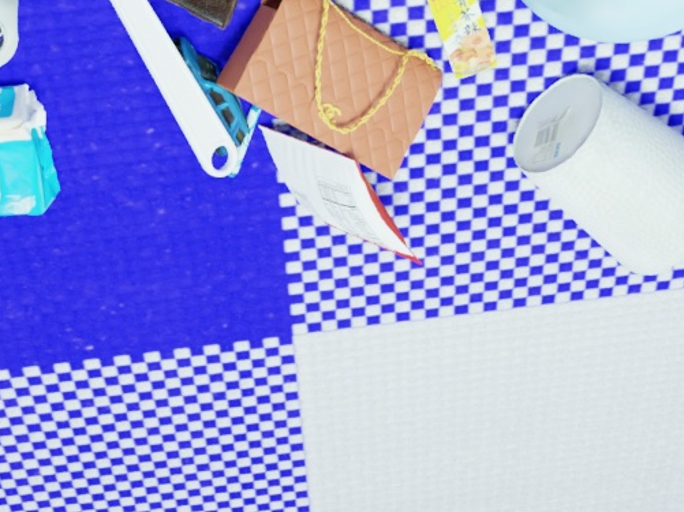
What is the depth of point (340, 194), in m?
1.109
